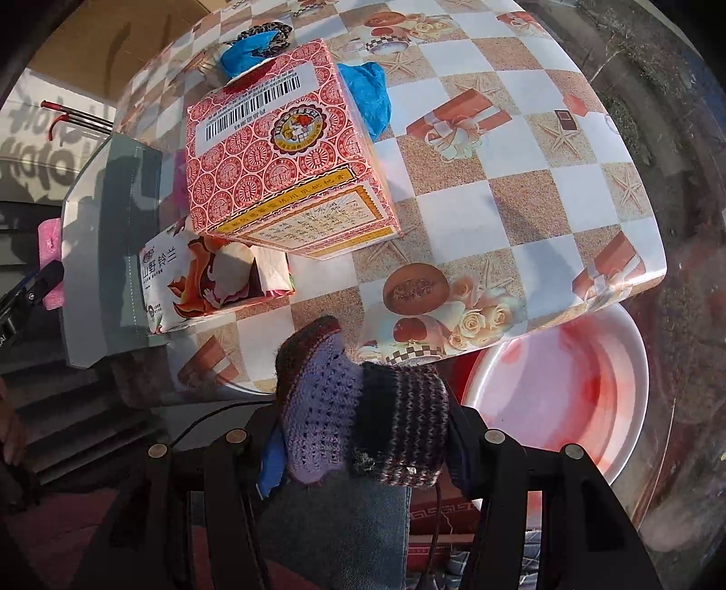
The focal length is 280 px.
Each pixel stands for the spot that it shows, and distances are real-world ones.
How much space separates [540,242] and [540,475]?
0.199m

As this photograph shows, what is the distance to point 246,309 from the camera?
0.865ft

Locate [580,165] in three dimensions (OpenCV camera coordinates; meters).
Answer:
(0.200, -0.135, 0.178)

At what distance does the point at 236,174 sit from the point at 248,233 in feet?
0.099

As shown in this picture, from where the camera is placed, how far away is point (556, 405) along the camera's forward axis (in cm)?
38.2

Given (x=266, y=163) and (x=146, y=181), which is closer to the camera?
(x=266, y=163)

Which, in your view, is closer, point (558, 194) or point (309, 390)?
point (309, 390)

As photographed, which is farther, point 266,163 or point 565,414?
point 565,414

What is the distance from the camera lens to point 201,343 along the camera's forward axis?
0.928 ft

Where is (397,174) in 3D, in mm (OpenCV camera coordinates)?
(27, -118, 224)

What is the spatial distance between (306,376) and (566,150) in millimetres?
283

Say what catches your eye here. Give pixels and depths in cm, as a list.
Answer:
- pink basin [558,390]: 38.0 cm

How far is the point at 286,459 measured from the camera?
82mm

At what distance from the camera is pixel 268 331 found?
259mm

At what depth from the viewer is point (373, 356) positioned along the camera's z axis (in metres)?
0.236

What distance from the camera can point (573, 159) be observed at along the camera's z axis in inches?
7.04

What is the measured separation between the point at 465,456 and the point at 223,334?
0.273 m

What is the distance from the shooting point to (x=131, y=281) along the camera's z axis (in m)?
0.222
